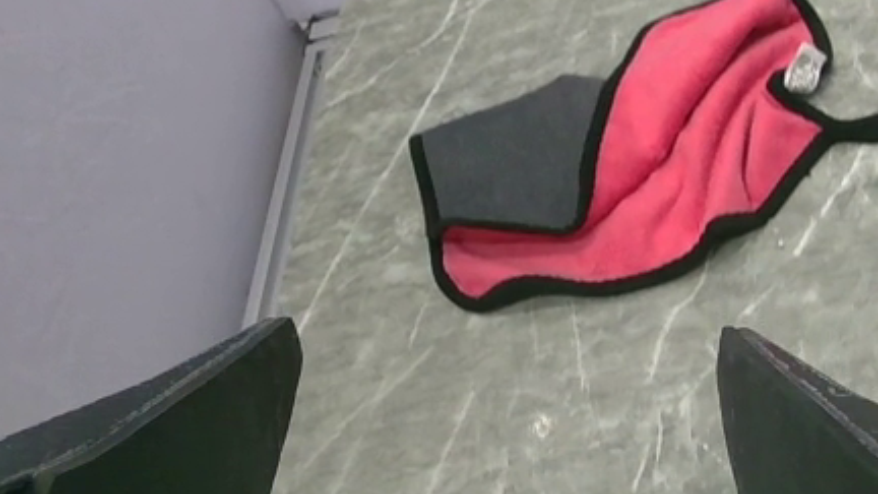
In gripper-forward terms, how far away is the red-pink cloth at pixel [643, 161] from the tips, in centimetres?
Roughly 25.6 centimetres.
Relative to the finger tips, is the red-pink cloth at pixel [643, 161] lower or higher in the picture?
Higher.
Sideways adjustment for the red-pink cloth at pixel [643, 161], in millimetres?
64 millimetres to the right.
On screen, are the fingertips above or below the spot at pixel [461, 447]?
Above.
